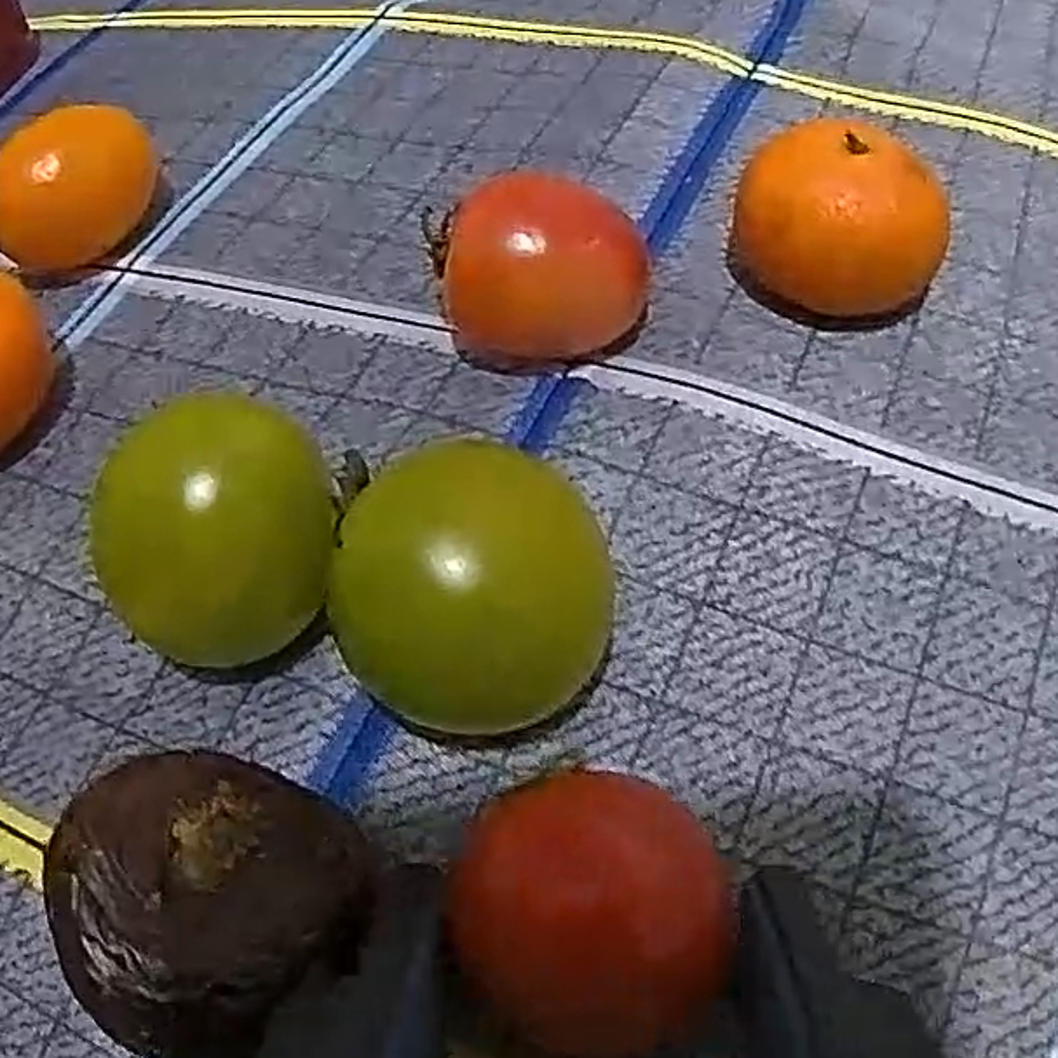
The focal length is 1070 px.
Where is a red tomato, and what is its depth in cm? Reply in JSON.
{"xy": [586, 888], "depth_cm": 10.3}
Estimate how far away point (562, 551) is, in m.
0.125
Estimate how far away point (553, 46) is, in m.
0.240
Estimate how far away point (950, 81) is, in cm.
22.7
